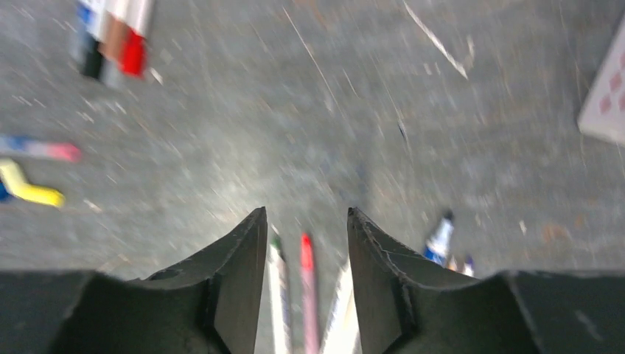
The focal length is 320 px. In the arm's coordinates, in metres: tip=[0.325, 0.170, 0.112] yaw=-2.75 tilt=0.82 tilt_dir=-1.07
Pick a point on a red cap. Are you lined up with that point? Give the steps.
Red cap: pixel (306, 247)
Spot straight below the gripper: (323, 189)
Gap right in the picture ≈ -0.014 m
Gap up in the picture ≈ -0.047 m
Picture right, in the arm's axes = (cos(yaw), sin(yaw)) = (cos(-2.75), sin(-2.75)) = (-0.924, -0.382)
Picture up, in the arm's axes = (-sin(yaw), cos(yaw)) = (0.382, -0.924)
Move = gap right × picture right + gap up × picture up = -0.014 × (-0.924, -0.382) + (-0.047) × (0.382, -0.924) = (-0.005, 0.049) m
Target = tip + move = (0.325, 0.170) + (-0.005, 0.049) = (0.320, 0.219) m
Length of the move = √((-0.005)² + 0.049²) = 0.049 m
Lined up (within 0.02 m)? 0.049 ≥ 0.02, so no
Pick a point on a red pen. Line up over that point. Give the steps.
Red pen: pixel (309, 290)
Spot straight below the gripper: (323, 189)
Gap right in the picture ≈ -0.012 m
Gap up in the picture ≈ -0.085 m
Picture right, in the arm's axes = (cos(yaw), sin(yaw)) = (cos(-2.75), sin(-2.75)) = (-0.924, -0.382)
Picture up, in the arm's axes = (-sin(yaw), cos(yaw)) = (0.382, -0.924)
Move = gap right × picture right + gap up × picture up = -0.012 × (-0.924, -0.382) + (-0.085) × (0.382, -0.924) = (-0.021, 0.083) m
Target = tip + move = (0.325, 0.170) + (-0.021, 0.083) = (0.304, 0.253) m
Length of the move = √((-0.021)² + 0.083²) = 0.086 m
Already lined up (within 0.02 m)? 0.086 ≥ 0.02, so no
